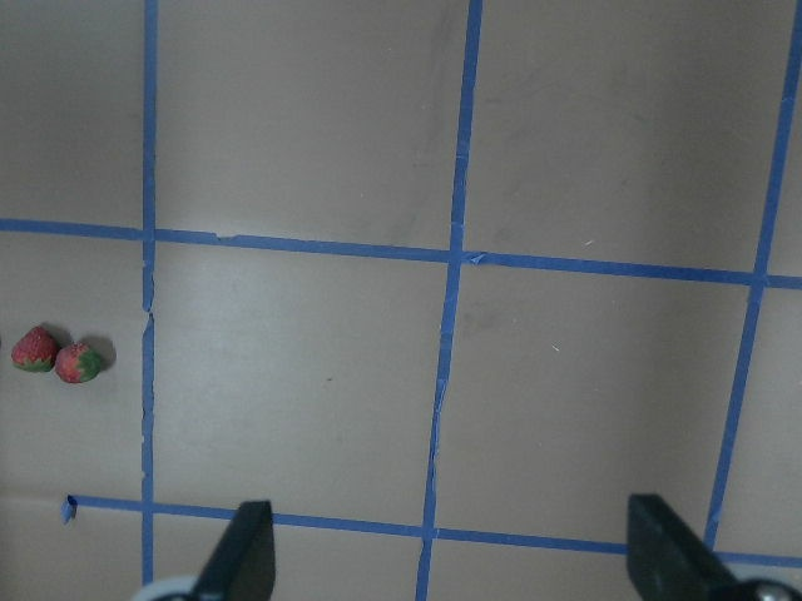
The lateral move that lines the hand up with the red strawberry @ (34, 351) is 0.305 meters to the left.
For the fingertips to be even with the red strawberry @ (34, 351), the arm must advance 0.293 meters.
